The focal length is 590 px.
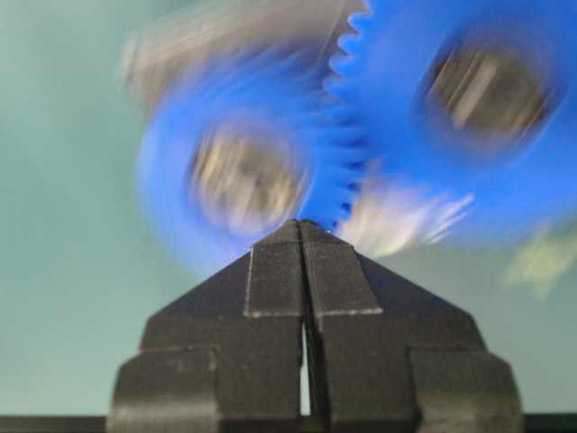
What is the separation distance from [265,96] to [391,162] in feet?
0.121

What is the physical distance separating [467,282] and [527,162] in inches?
3.96

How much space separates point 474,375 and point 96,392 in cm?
26.1

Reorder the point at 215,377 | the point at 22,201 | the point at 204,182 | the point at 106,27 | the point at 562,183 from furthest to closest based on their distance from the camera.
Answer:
the point at 22,201, the point at 106,27, the point at 204,182, the point at 562,183, the point at 215,377

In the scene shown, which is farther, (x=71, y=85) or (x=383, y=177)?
(x=71, y=85)

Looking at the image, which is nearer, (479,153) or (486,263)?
(479,153)

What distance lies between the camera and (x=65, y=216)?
262 mm

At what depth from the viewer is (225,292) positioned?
3.96 inches

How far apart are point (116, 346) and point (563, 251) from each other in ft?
0.671

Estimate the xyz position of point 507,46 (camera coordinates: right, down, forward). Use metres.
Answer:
(0.053, -0.042, 0.139)

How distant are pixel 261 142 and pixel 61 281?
158mm

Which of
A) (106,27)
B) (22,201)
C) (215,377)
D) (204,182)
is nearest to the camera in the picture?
(215,377)

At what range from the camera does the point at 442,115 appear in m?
0.146

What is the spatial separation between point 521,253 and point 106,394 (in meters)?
0.210

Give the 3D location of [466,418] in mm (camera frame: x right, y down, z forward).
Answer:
(23, 24, 74)

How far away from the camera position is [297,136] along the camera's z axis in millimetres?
162

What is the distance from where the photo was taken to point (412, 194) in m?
0.156

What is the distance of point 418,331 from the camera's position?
8.7 cm

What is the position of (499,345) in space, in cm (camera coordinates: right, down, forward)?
(9.0, 5.0, 24.6)

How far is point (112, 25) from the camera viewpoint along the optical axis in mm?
224

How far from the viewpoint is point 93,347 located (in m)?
0.288

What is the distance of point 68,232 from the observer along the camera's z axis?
264mm

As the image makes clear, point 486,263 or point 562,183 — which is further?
point 486,263
